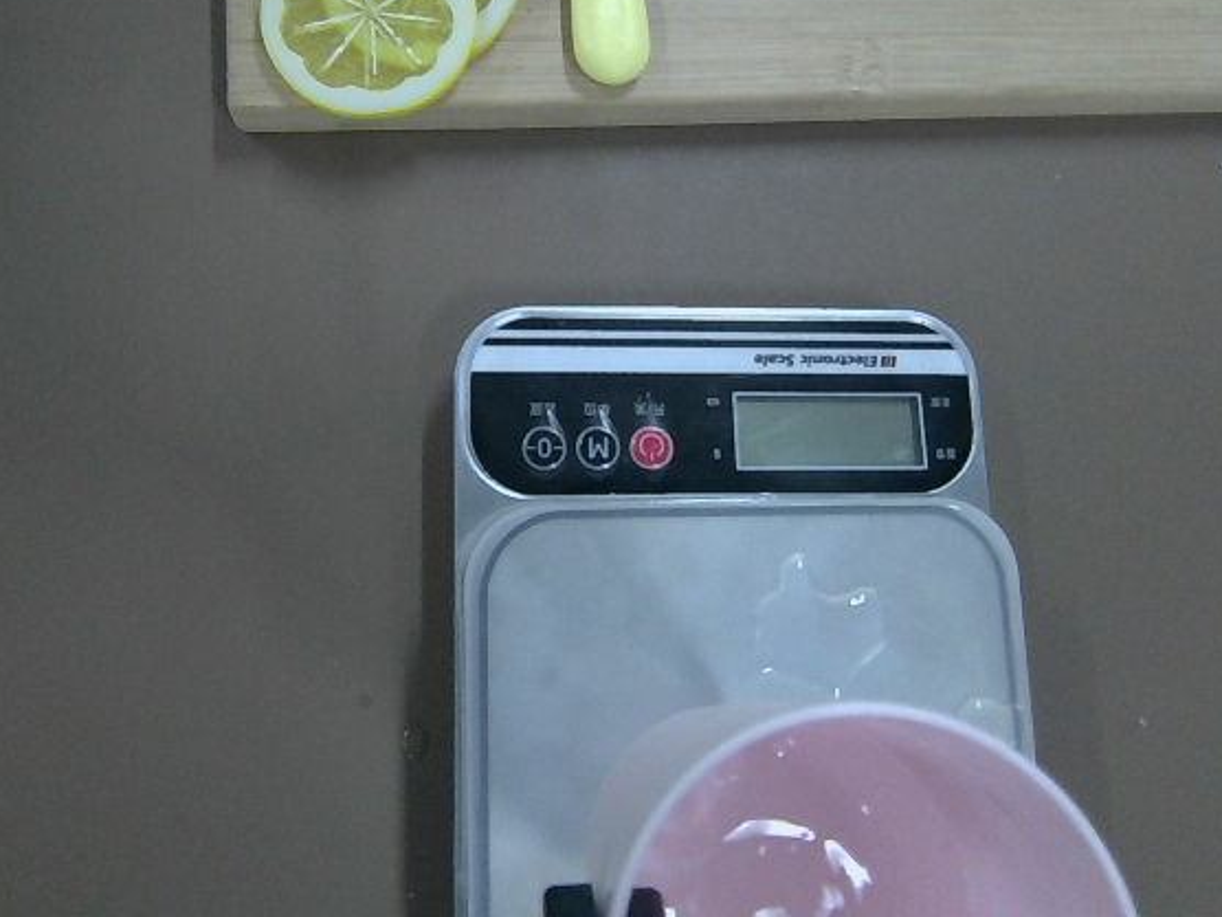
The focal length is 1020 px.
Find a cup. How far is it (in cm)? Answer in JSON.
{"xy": [858, 830], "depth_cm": 22.1}
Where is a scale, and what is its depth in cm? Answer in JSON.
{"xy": [704, 590], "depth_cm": 25.6}
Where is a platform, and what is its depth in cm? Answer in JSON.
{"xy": [825, 621], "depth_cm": 25.8}
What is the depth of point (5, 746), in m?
0.265
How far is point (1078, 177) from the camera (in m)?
0.327
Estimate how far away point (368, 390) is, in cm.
29.1
